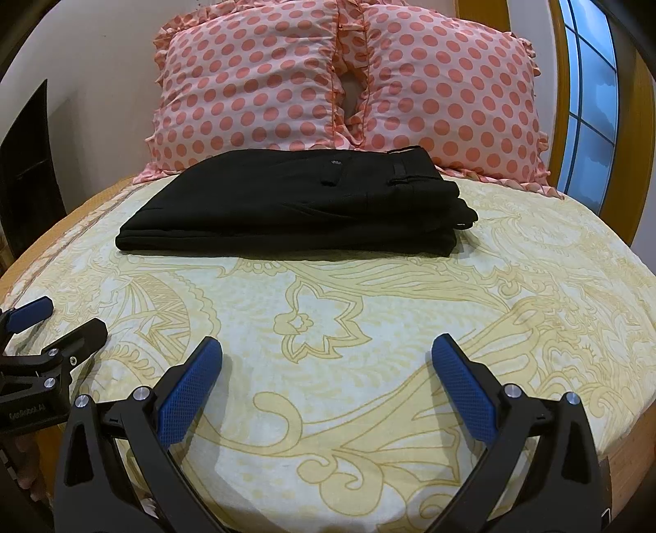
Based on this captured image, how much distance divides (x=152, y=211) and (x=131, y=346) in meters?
0.145

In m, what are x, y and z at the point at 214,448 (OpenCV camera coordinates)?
(-0.044, 0.071, 0.073)

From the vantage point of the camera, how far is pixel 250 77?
360 millimetres

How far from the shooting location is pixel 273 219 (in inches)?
6.61

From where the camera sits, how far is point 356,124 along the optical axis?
45.5 cm

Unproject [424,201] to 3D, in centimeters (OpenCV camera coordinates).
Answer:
(6.8, -4.6, 16.2)

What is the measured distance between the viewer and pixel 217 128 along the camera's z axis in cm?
39.8

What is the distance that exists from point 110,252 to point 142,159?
589mm

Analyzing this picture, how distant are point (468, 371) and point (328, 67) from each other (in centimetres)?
51.9

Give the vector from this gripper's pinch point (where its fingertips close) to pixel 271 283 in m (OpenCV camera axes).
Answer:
(-0.037, -0.027, 0.028)

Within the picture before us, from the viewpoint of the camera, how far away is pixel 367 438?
0.263 feet

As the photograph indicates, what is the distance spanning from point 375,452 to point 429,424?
2.5 centimetres

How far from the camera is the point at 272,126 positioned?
397 mm

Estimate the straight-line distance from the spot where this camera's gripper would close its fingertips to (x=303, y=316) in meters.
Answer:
0.018

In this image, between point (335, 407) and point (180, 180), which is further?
point (180, 180)

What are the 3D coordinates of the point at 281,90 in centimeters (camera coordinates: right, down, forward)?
(-8.4, -32.4, 37.7)

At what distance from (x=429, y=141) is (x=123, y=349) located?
1.574ft

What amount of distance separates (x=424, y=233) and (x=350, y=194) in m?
0.060

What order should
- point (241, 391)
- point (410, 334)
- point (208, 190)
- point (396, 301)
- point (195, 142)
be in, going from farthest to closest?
point (195, 142) > point (208, 190) > point (396, 301) > point (410, 334) > point (241, 391)

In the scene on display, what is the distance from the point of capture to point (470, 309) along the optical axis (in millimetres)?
134

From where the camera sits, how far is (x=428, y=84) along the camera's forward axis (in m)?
0.325

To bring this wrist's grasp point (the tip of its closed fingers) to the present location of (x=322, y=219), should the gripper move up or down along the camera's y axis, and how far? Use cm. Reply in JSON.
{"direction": "up", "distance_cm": 6.8}

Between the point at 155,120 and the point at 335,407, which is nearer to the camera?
the point at 335,407

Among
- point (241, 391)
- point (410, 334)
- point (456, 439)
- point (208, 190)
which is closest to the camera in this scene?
point (456, 439)

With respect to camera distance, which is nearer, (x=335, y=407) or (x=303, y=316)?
(x=335, y=407)

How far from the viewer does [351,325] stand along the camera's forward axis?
0.423 ft

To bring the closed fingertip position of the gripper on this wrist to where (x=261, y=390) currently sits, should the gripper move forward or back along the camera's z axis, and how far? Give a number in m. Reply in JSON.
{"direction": "back", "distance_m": 0.032}
